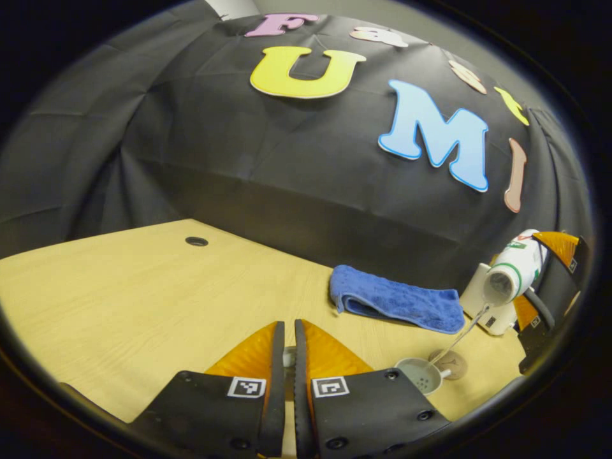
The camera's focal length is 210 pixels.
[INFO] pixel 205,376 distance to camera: 2 inches.
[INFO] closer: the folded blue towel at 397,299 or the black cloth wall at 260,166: The folded blue towel.
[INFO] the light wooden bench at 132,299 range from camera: 8 inches.
